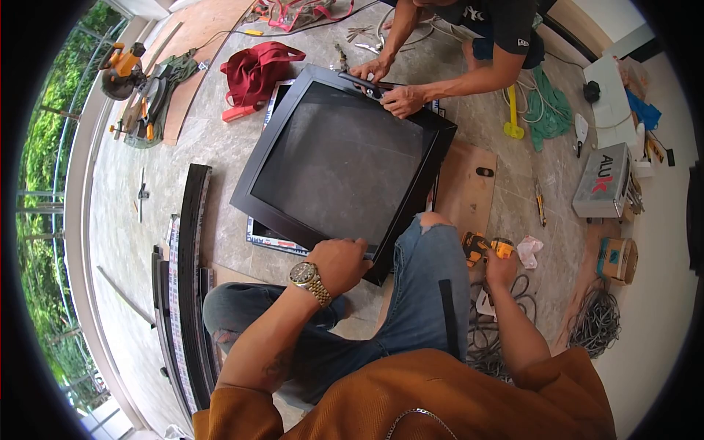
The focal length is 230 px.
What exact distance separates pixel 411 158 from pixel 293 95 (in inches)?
17.78

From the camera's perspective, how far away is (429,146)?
0.638m

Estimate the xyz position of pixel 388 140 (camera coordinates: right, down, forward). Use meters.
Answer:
(0.092, -0.267, 0.741)

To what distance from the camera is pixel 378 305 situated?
75.0 cm

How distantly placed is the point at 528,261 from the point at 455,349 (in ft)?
1.819

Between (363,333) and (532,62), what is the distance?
3.430 feet

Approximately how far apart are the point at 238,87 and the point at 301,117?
11.40 inches

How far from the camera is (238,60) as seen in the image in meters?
0.617

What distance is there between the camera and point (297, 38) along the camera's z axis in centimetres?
74.1

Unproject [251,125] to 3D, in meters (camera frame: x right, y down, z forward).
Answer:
(-0.433, -0.364, 0.757)

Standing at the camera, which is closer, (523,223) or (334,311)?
(334,311)

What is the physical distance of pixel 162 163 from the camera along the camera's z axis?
0.763 metres

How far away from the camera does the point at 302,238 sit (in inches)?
25.60

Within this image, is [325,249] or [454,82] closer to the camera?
[325,249]

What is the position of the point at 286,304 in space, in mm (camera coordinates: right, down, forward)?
(-106, 122, 290)

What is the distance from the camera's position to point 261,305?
1.162 ft

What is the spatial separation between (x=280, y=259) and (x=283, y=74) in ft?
2.306

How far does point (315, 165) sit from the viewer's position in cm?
75.6

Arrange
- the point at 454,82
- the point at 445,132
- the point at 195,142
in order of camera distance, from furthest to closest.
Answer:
1. the point at 195,142
2. the point at 445,132
3. the point at 454,82

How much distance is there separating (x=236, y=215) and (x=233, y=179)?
138mm

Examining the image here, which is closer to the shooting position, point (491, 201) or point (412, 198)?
point (412, 198)

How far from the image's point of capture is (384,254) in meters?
0.632

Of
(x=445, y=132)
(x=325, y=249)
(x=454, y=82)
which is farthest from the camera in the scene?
(x=445, y=132)
